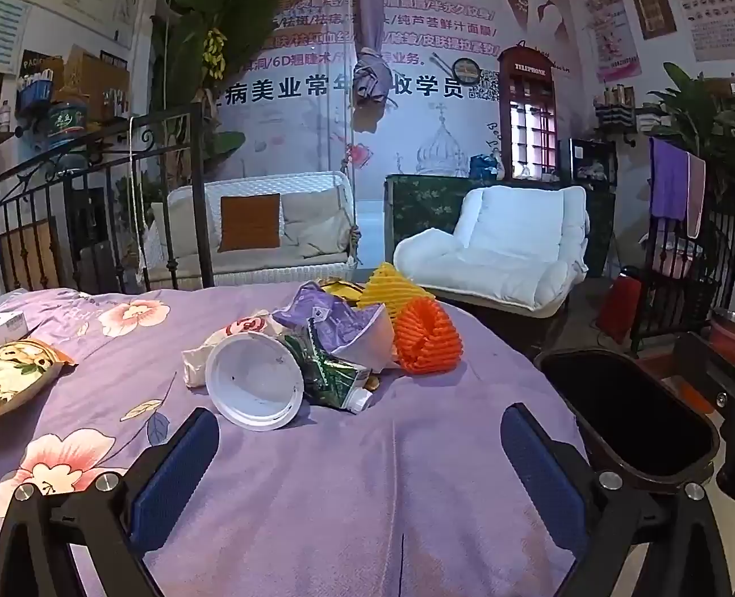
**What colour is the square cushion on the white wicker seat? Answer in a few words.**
Brownish orange

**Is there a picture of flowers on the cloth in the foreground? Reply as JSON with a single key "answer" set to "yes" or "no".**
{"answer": "yes"}

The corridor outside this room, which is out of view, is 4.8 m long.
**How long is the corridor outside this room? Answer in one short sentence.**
The corridor is 4.8 m long.

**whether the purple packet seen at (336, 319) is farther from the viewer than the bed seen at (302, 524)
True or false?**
True

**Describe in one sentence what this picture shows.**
A gripper faces a small pile of rubbish on a flowered cloth, with a bin to the right and pale seats in front of a wall covered in writing.

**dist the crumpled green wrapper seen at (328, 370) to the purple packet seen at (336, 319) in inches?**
2.5 inches

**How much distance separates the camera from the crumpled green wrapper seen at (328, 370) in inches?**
13.1 inches

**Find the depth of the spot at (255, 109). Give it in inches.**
93.9 inches

